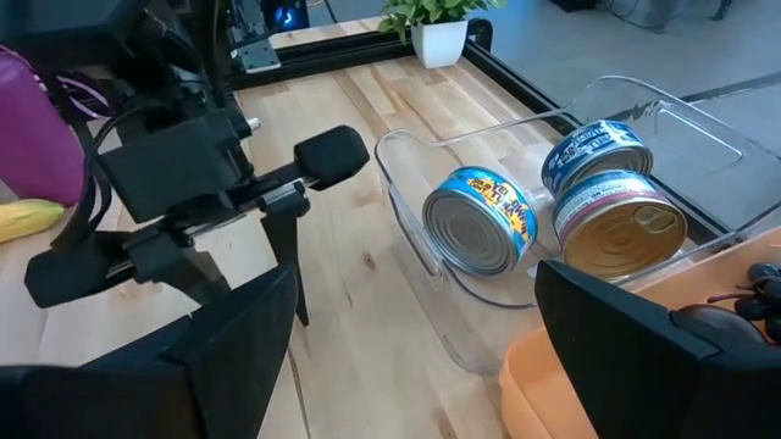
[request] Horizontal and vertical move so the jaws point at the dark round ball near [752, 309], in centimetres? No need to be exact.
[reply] It needs 23 centimeters right and 9 centimeters down.
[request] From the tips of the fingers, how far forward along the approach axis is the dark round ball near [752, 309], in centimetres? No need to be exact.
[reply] Roughly 12 centimeters ahead of the tips.
